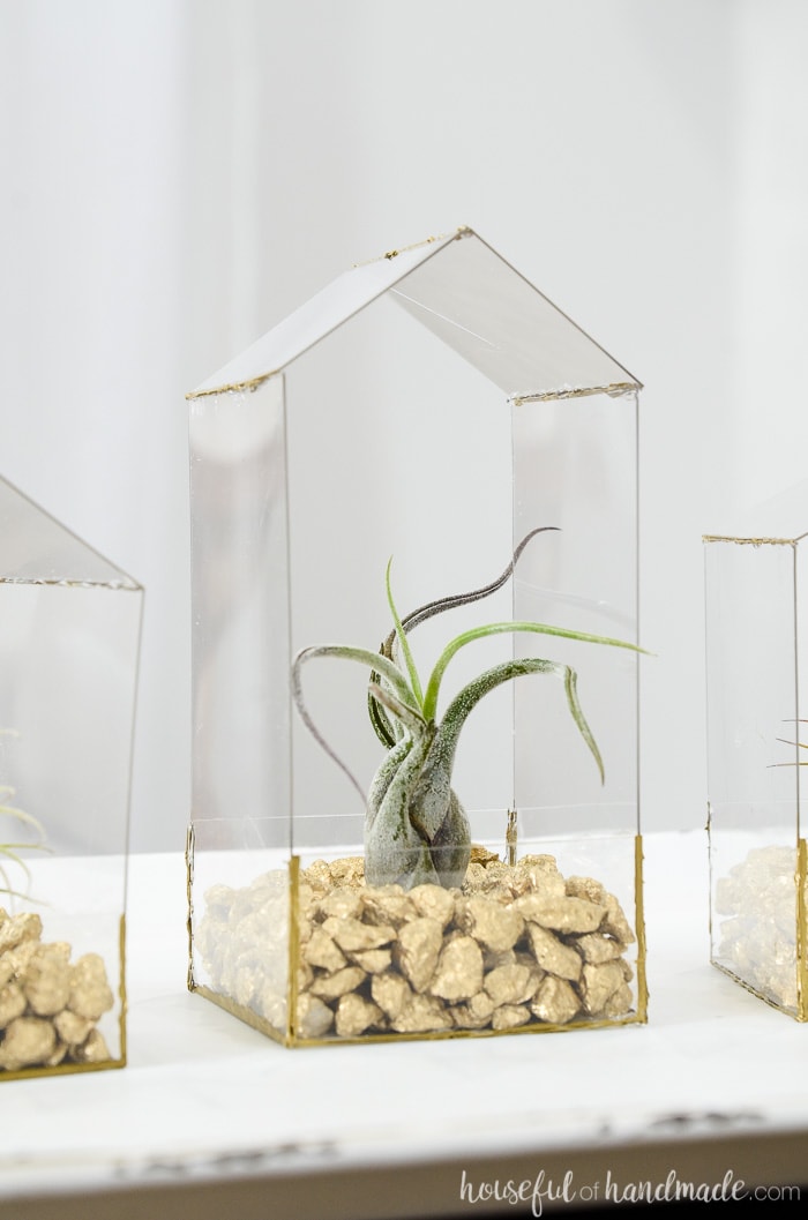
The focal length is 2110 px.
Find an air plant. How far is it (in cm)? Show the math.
Location: (431, 739)
Edges: (375, 884), (531, 531)
Apparent size = sqrt((531 - 375)**2 + (884 - 531)**2) = 386 px
Actual size ~ 9.4 cm
Depth = focal length * actual size / apparent size = 2110 * 9.4 / 386 = 51.4 cm
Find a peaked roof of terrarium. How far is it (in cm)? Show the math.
Location: (455, 315)
Edges: (192, 391), (635, 378)
Apparent size = sqrt((635 - 192)**2 + (391 - 378)**2) = 443 px
Actual size ~ 11.2 cm
Depth = focal length * actual size / apparent size = 2110 * 11.2 / 443 = 53.3 cm
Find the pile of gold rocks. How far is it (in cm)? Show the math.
Location: (424, 949)
Edges: (200, 949), (625, 949)
Apparent size = 625 - 200 = 425 px
Actual size ~ 10.0 cm
Depth = focal length * actual size / apparent size = 2110 * 10.0 / 425 = 49.6 cm
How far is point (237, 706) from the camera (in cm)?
51.9
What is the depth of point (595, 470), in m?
0.545
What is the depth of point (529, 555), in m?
0.574
